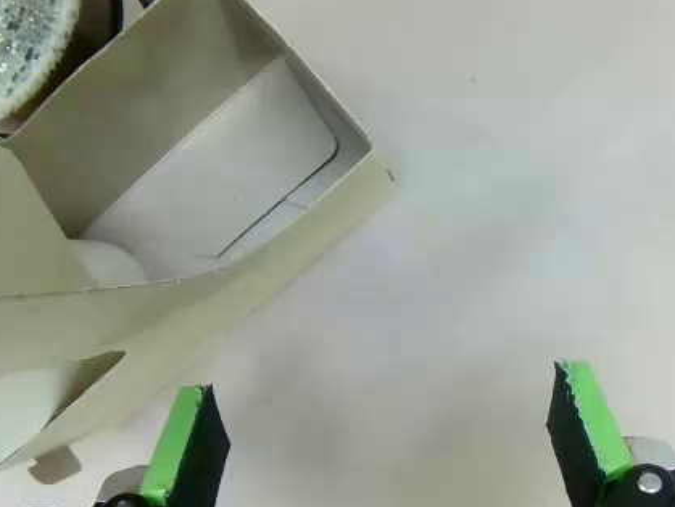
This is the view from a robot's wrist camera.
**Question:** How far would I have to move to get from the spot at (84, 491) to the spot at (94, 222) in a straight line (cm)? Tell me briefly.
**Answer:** Looks like 13.9 cm.

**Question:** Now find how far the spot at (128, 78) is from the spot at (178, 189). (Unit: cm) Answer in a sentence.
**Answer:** I get 6.6 cm.

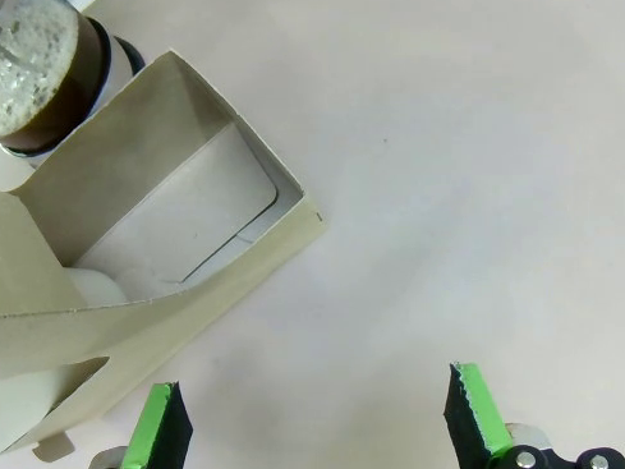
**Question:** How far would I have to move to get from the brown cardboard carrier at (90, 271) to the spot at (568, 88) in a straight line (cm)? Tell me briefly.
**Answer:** Looks like 30.1 cm.

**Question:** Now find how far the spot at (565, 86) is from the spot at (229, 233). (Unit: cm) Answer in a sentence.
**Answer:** I get 21.9 cm.

